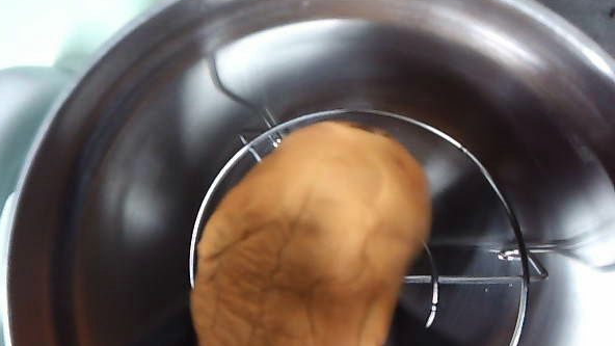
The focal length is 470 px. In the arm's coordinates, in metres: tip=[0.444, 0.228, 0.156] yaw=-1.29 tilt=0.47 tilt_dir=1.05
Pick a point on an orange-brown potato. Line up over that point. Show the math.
Orange-brown potato: at (303, 293)
Spot straight below the gripper: (294, 319)
Offset right in the image: about 0.010 m
Offset up in the image: about 0.013 m
Image right, in the arm's axes = (cos(yaw), sin(yaw)) = (cos(-1.29), sin(-1.29)) = (0.277, -0.961)
Image up, in the arm's axes = (-sin(yaw), cos(yaw)) = (0.961, 0.277)
Move = offset right * image right + offset up * image up = 0.010 * (0.277, -0.961) + 0.013 * (0.961, 0.277) = (0.015, -0.006) m
New position = tip + move = (0.444, 0.228) + (0.015, -0.006) = (0.459, 0.222) m
Length of the move = sqrt(0.015^2 + (-0.006)^2) = 0.016 m
Lined up already (within 0.02 m)? 0.016 < 0.02, so yes
